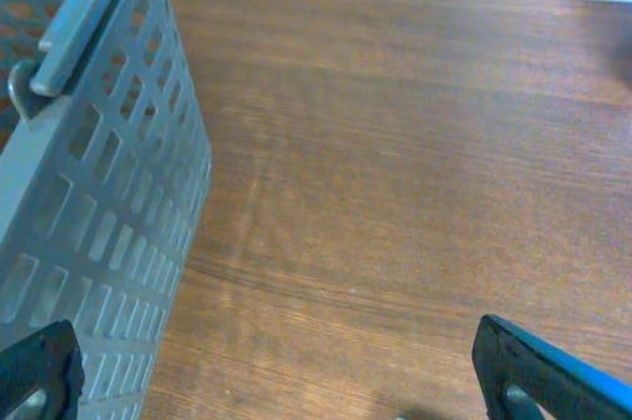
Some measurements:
- gripper advance to level with the grey plastic basket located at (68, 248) (meters): 0.09
- side offset from the fingertips to the grey plastic basket (meters): 0.10 left
